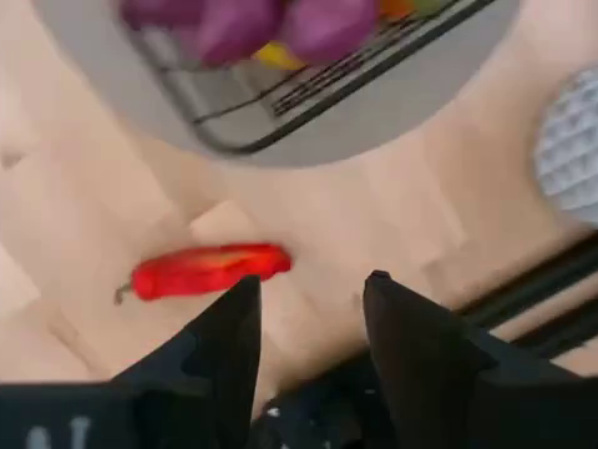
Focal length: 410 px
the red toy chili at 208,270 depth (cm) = 31
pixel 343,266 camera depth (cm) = 35
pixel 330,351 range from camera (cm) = 37
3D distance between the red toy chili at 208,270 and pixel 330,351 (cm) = 14
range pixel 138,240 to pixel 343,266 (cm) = 17
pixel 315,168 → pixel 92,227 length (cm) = 19
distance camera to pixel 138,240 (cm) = 33
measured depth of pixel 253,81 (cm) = 30
